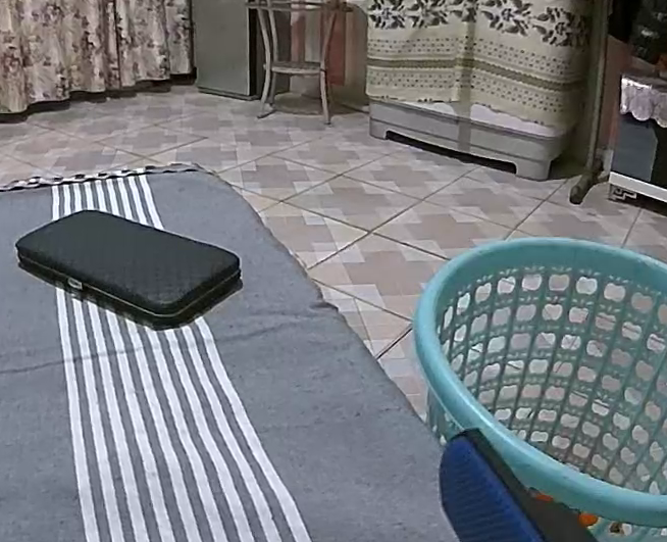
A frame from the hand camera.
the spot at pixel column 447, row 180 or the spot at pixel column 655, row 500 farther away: the spot at pixel column 447, row 180
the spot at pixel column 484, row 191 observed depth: 2.0m
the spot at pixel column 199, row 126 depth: 2.4m
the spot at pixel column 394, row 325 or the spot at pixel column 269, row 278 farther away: the spot at pixel column 394, row 325
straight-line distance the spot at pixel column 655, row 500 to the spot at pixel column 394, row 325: 1.0m
